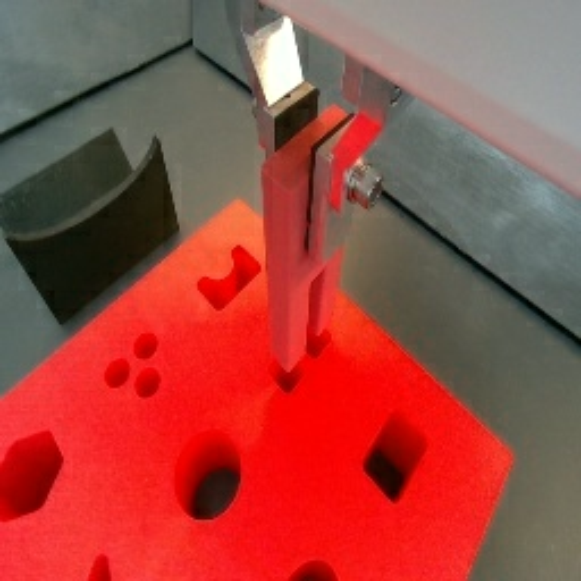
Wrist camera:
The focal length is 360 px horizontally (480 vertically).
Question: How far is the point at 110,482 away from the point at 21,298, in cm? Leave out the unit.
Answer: 19.0

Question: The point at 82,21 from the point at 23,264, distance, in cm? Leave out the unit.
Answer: 29.8

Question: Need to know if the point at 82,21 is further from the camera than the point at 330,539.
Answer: yes

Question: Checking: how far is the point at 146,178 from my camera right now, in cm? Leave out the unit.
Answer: 28.8

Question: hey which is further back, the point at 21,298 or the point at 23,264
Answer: point at 21,298

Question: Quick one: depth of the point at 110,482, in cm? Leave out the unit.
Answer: 18.3

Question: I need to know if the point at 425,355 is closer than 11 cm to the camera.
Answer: no

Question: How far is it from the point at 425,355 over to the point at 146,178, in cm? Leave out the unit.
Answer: 24.7

